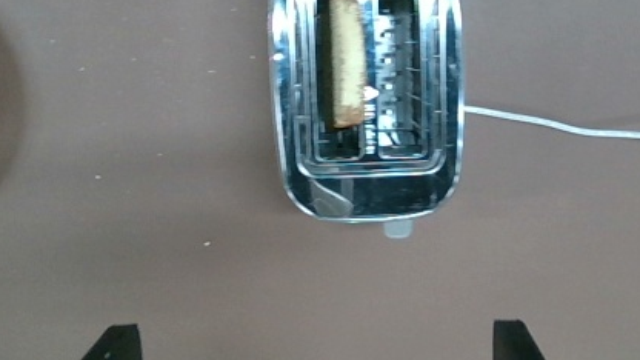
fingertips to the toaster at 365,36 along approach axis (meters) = 0.33
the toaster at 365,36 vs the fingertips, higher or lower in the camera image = higher
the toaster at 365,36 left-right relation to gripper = right
